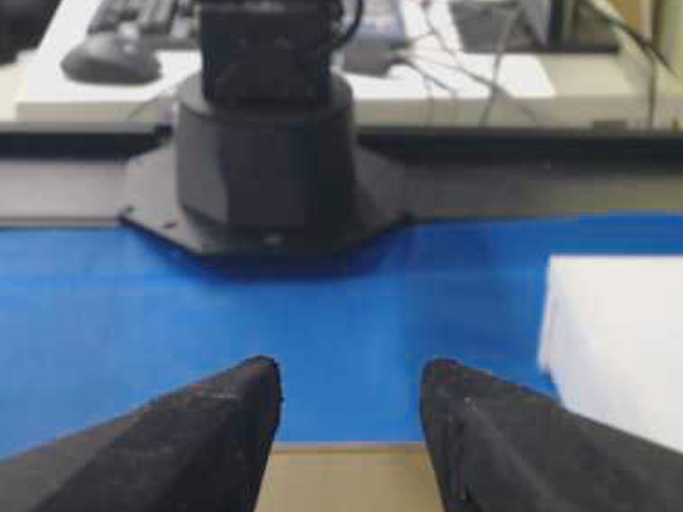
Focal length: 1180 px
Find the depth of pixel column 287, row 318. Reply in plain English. Roughly 739 mm.
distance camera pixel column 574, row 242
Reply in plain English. I'd say 847 mm.
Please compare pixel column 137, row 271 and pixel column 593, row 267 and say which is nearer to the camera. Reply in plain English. Pixel column 593, row 267 is the nearer one.
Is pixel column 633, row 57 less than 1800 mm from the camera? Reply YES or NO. YES
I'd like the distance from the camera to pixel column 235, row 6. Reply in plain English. Its depth is about 711 mm.
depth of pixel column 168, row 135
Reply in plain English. Maybe 957 mm.
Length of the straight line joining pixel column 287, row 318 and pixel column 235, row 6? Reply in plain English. Around 191 mm, point to point.
